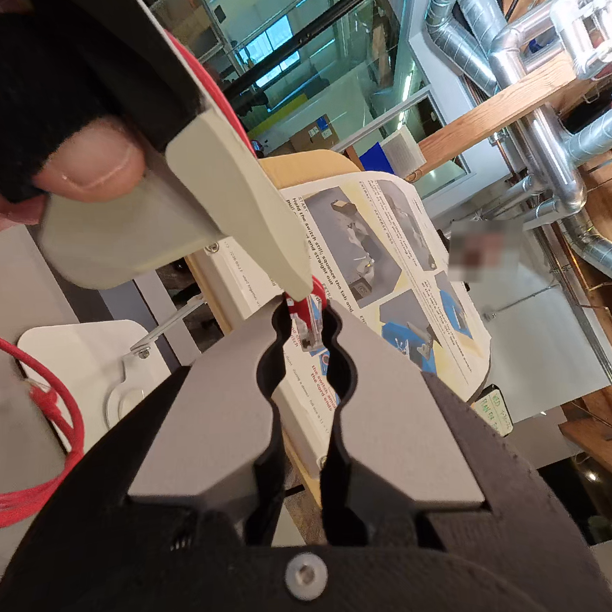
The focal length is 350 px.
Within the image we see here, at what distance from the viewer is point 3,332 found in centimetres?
27.9

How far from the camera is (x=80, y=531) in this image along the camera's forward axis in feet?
0.180

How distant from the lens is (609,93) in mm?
2640

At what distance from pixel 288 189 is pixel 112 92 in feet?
0.952

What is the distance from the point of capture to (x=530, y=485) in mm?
64

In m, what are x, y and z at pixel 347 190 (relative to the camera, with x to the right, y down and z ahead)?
(0.045, -0.121, 0.393)

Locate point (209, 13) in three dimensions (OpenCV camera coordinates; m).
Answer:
(-1.089, -3.257, 4.275)

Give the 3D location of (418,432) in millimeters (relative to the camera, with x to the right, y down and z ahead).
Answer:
(25, 28, 75)

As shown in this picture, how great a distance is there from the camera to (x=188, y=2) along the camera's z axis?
455.5 centimetres

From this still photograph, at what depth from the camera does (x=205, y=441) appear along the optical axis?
2.81 inches

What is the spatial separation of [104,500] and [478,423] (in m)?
0.077

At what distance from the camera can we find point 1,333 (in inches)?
10.93

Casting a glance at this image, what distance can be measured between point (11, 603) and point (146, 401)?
4.1 centimetres

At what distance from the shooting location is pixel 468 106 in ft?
11.875

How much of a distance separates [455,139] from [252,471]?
9.245 ft

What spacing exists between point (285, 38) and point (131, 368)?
6208 millimetres

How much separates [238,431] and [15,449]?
0.264 metres

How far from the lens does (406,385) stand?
3.49 inches
